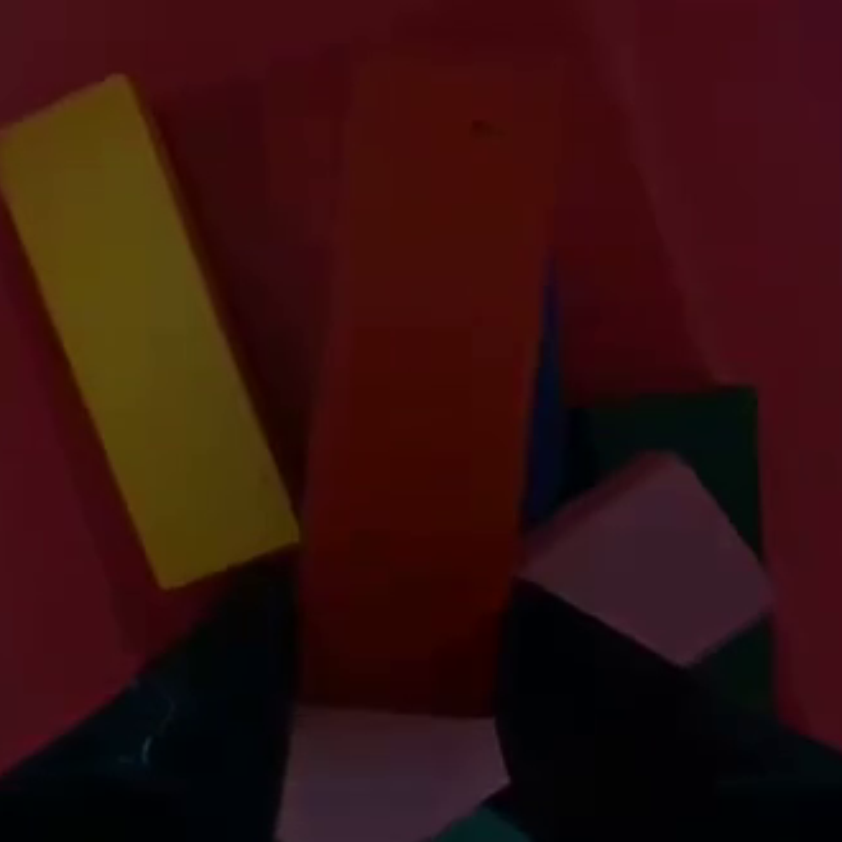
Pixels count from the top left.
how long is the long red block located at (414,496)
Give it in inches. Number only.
2.9
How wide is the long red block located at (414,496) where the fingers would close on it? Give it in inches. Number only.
0.9
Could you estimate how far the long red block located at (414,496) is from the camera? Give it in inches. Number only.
3.7
